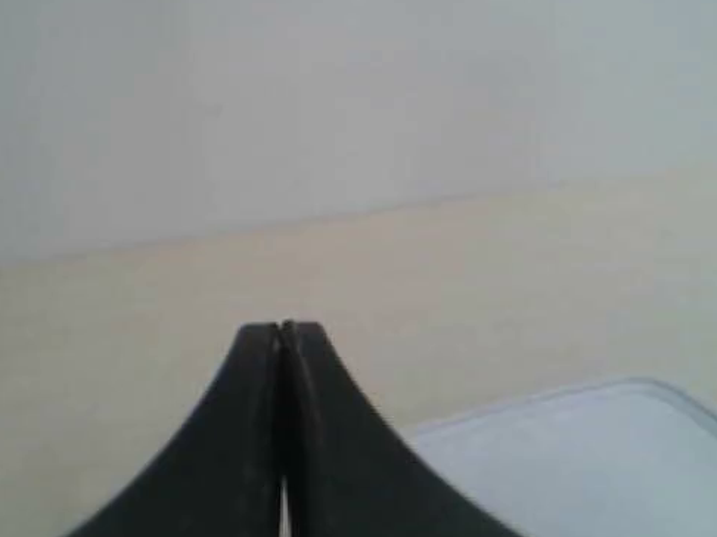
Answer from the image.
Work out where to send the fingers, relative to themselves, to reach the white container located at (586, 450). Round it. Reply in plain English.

Move the gripper 18 centimeters to the right, 22 centimeters down and 24 centimeters forward.

